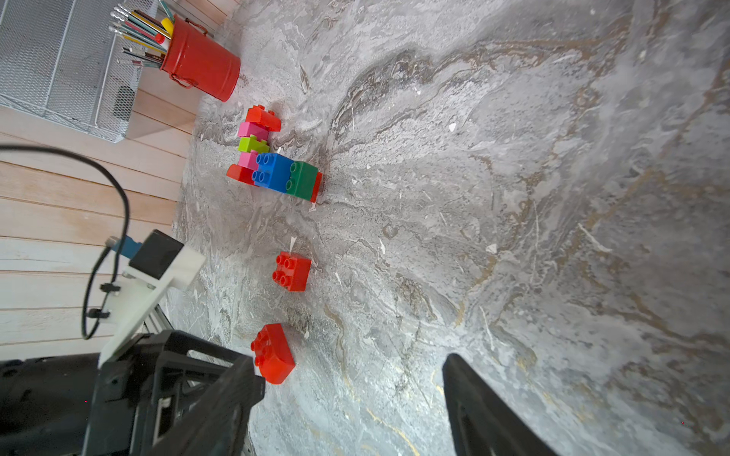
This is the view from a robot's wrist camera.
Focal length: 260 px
Input: In the wrist camera image, what side-to-side and up-down translation aligns the tool tip with the dark green brick seen at (300, 186) (centimetres)?
Output: Left: 5.1 cm, then up: 0.8 cm
Input: quick check: the blue brick seen at (272, 174) left or right of the tool tip
Output: Left
Input: How far does the arm still need to advance before the fingertips are even with the dark green brick seen at (300, 186) (centimetres)?
Output: 17.5 cm
Input: how much up/down does the arm need to go, in the tool frame, to face the blue brick seen at (272, 174) straight on
Give it in centimetres.
Output: Up: 1.8 cm
